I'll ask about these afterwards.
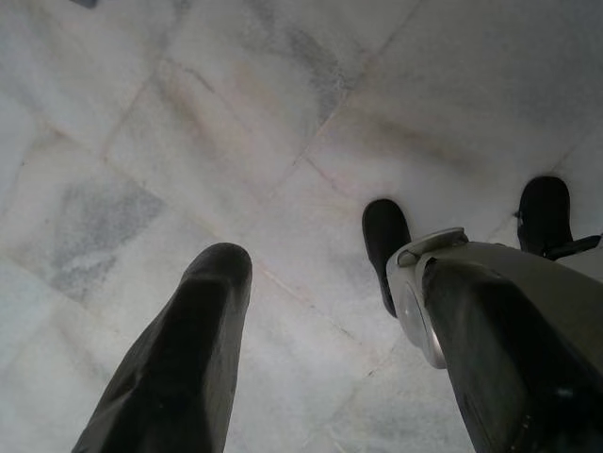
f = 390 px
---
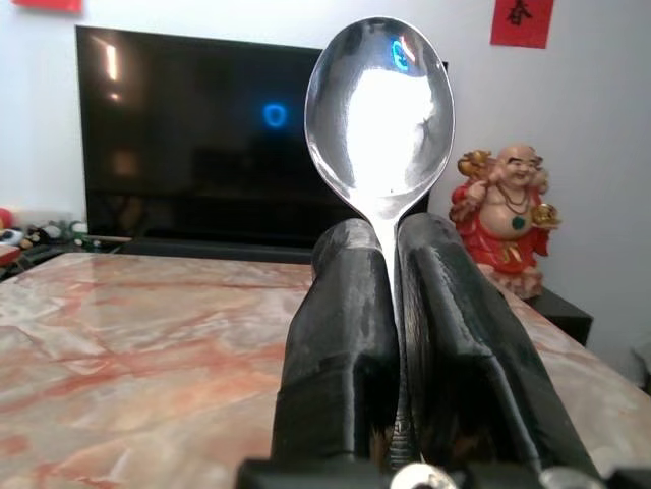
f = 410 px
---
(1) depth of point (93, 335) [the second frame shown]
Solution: Approximately 49.9 cm.
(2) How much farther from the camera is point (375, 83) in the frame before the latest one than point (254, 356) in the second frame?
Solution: 10.8 cm.
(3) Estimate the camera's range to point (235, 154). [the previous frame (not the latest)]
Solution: Approximately 62.4 cm.
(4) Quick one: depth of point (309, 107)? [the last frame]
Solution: Approximately 11.0 cm.
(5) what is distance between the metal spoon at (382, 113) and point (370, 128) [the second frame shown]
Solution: Approximately 0.5 cm.
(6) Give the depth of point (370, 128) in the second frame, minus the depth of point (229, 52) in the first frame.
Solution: -49.6 cm.
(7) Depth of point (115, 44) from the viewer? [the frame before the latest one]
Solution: Approximately 62.0 cm.
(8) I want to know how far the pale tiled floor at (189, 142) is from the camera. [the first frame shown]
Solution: Approximately 62.9 cm.
